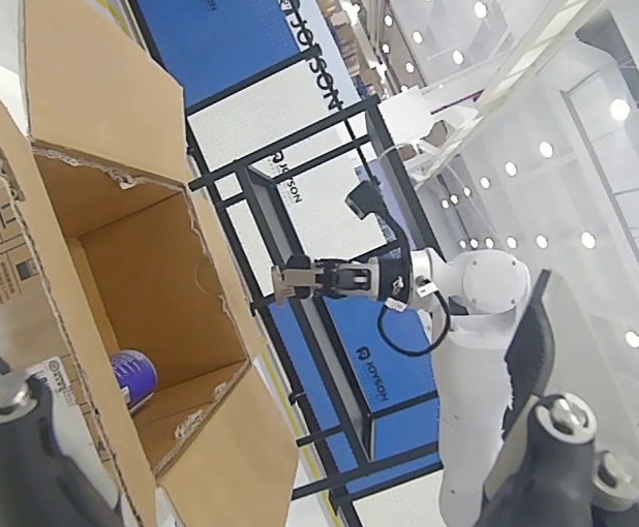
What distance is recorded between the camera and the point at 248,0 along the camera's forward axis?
3.292m

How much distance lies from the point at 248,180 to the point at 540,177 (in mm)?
5663

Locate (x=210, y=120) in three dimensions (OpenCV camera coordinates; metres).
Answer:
(-0.755, -0.991, 3.379)

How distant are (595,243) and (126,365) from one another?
6.100 metres

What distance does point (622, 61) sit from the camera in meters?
4.680

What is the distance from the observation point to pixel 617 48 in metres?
4.685

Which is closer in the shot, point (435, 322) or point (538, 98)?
point (435, 322)

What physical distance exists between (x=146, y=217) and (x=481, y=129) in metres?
6.253

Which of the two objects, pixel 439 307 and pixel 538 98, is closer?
pixel 439 307

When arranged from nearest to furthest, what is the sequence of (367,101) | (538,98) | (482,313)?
1. (482,313)
2. (367,101)
3. (538,98)

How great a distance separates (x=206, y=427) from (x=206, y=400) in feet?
0.236

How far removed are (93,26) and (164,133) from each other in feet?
0.507

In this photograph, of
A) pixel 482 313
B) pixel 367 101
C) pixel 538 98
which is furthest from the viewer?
pixel 538 98

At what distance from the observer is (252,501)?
40.2 cm

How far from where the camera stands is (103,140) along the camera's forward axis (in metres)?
0.396

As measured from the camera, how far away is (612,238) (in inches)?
215.09

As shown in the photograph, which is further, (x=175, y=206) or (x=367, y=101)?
(x=367, y=101)

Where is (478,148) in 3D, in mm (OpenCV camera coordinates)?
(1971, -1432, 6200)

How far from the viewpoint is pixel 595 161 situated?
518.8 cm

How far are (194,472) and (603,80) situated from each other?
5622 millimetres

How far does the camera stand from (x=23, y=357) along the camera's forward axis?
0.301 metres

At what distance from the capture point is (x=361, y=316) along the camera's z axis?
3.362 meters

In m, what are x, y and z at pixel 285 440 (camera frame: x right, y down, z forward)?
(-0.038, 0.200, 0.558)
